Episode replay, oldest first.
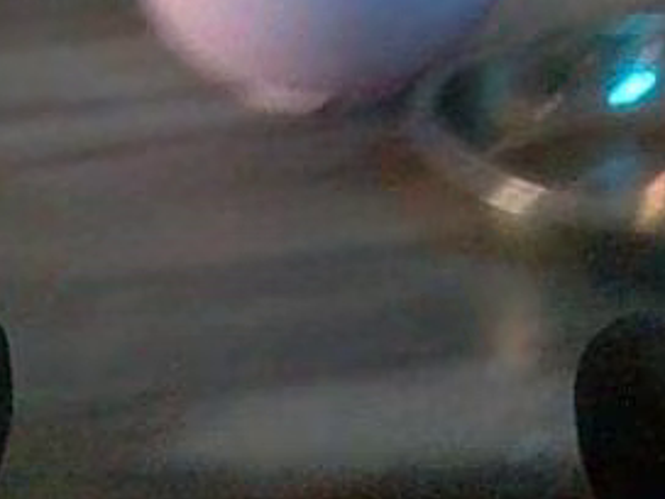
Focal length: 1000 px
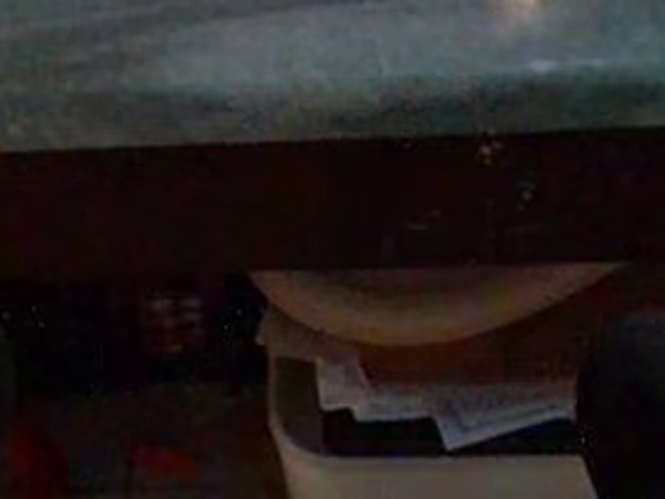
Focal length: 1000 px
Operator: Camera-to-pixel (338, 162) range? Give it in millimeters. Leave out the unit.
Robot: 224
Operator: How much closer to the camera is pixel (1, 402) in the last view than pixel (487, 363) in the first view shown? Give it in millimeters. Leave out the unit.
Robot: 149
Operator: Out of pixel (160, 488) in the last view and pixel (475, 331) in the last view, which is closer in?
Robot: pixel (475, 331) in the last view
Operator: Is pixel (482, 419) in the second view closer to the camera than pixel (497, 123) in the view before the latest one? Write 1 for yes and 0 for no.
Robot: 0
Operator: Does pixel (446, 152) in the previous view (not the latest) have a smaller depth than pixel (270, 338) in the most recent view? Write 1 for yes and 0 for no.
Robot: 1
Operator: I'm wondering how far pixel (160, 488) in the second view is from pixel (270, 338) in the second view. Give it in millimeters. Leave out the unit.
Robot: 279
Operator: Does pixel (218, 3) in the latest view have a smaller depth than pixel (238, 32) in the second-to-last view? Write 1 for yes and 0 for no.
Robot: 1
